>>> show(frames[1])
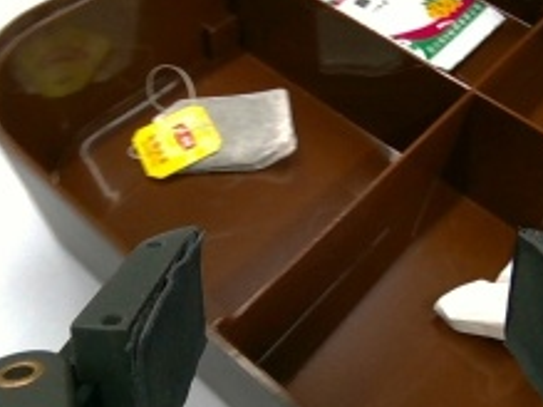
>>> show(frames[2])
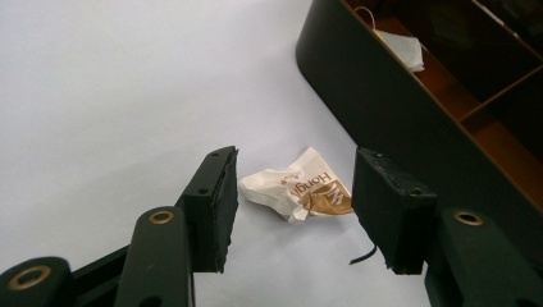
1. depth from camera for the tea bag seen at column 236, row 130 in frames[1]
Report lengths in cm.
Looks like 22.8 centimeters.
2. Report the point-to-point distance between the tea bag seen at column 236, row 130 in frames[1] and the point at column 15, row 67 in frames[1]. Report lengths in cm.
About 8.2 centimeters.
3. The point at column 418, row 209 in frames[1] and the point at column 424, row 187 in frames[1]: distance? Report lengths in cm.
Around 0.9 centimeters.
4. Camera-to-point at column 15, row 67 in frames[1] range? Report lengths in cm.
About 18.9 centimeters from the camera.
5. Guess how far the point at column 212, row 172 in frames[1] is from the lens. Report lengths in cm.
Roughly 22.5 centimeters.
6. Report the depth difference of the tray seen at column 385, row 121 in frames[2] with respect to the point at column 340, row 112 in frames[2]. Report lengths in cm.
-2.8 centimeters.
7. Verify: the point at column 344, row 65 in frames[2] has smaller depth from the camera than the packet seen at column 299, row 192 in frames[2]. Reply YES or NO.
NO
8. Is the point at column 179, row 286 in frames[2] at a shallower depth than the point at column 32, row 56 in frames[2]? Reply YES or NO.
YES
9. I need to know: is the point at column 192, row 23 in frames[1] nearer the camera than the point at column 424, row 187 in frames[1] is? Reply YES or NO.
NO
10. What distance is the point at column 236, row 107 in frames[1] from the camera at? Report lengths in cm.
The camera is 23.5 centimeters from the point at column 236, row 107 in frames[1].
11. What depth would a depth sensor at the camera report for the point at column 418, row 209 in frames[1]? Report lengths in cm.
The point at column 418, row 209 in frames[1] sits about 21.1 centimeters away.
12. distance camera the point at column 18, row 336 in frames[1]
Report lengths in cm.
Approximately 18.9 centimeters.
